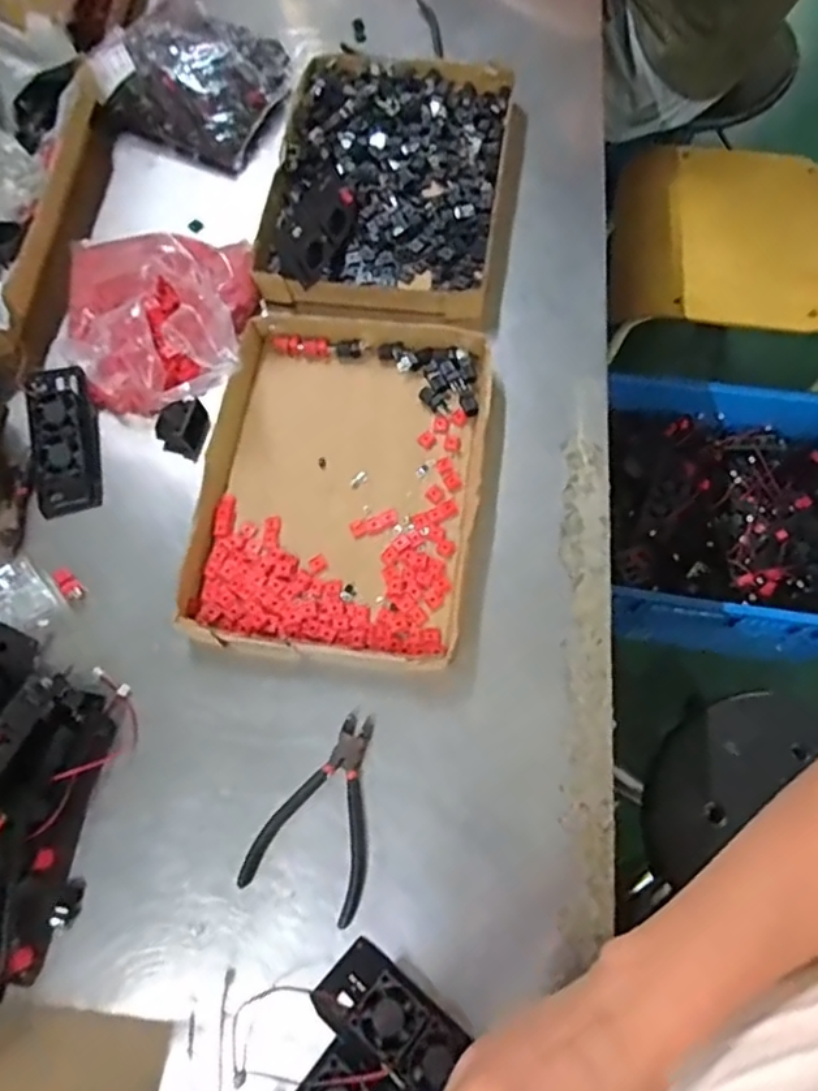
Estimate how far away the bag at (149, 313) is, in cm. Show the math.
Edges: (66, 313), (255, 313)
Real size parallel to the image plane ≈ 18.2 cm
Size in pixels = 255 - 66 = 189 px
Focal length ≈ 740 px
Depth = focal length · real size / size in pixels = 740 · 18.2 / 189 = 71.3 cm
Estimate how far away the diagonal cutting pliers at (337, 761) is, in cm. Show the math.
Edges: (354, 713), (339, 928)
Real size parallel to the image plane ≈ 16.5 cm
Size in pixels = √((354 - 339)² + (928 - 713)²) = 216 px
Depth = focal length · real size / size in pixels = 740 · 16.5 / 216 = 56.5 cm
